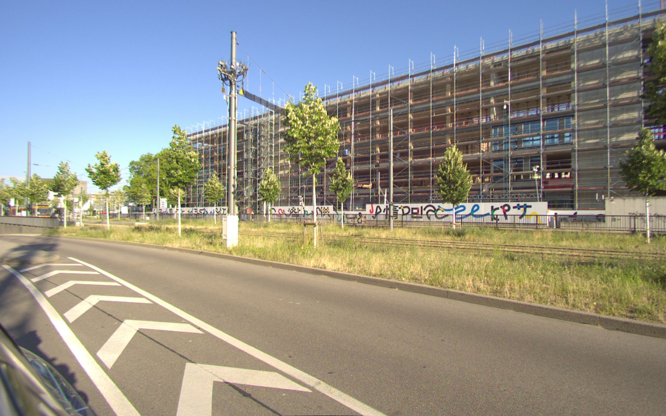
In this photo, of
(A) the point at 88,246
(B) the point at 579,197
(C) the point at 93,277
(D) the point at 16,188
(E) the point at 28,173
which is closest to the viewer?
(C) the point at 93,277

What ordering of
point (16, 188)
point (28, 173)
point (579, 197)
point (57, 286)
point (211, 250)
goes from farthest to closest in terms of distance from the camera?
1. point (16, 188)
2. point (28, 173)
3. point (579, 197)
4. point (211, 250)
5. point (57, 286)

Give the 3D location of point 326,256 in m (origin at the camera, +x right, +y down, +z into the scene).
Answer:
(-0.05, 1.41, 10.17)

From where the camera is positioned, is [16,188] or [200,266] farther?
[16,188]

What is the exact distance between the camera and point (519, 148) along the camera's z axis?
3990 cm

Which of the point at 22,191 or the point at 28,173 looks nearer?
the point at 28,173

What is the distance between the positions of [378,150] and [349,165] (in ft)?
18.6

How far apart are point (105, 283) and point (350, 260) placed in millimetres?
5698

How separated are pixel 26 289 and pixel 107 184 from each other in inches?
817

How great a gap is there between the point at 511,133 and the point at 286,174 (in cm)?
3791

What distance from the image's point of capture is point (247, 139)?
72.0m

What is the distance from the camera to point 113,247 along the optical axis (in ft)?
52.7

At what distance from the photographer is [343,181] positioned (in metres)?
30.7

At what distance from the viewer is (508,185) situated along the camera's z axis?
40780 mm

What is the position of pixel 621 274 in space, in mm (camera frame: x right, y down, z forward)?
(6054, 1362, 7124)

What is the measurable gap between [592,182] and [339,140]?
35.3 meters

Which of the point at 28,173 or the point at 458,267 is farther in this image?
the point at 28,173

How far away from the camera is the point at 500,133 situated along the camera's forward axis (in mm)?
41342

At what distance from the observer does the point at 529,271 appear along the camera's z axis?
25.7ft

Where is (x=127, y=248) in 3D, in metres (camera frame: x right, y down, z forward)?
(-8.87, 1.79, 15.29)

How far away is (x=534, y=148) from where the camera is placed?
39.3 meters

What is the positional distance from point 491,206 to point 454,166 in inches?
554

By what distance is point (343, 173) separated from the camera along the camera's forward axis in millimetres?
30749
